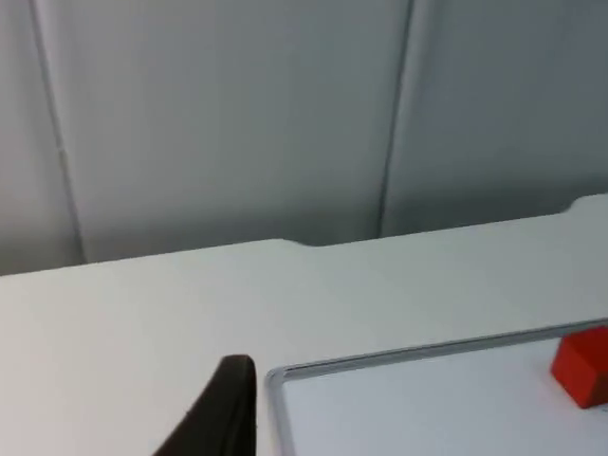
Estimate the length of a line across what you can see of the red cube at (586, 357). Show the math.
True size ≈ 6.8 cm
Opposite edges: (586, 330), (586, 407)
Size in pixels = 407 - 330 = 77 px
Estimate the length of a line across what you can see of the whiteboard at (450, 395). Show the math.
True size ≈ 26.4 cm
Opposite edges: (280, 395), (566, 395)
Size in pixels = 566 - 280 = 286 px
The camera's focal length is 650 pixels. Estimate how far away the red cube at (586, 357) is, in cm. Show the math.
Depth = focal length * true size / size in pixels = 650 * 6.8 / 77 = 57.4 cm
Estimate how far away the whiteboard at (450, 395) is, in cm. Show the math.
Depth = focal length * true size / size in pixels = 650 * 26.4 / 286 = 60.0 cm
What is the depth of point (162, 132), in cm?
76.1
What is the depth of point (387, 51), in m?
0.750
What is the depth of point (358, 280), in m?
0.752
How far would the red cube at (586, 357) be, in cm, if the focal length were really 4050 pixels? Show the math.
Depth = focal length * true size / size in pixels = 4050 * 6.8 / 77 = 357.7 cm
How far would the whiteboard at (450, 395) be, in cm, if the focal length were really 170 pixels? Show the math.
Depth = focal length * true size / size in pixels = 170 * 26.4 / 286 = 15.7 cm
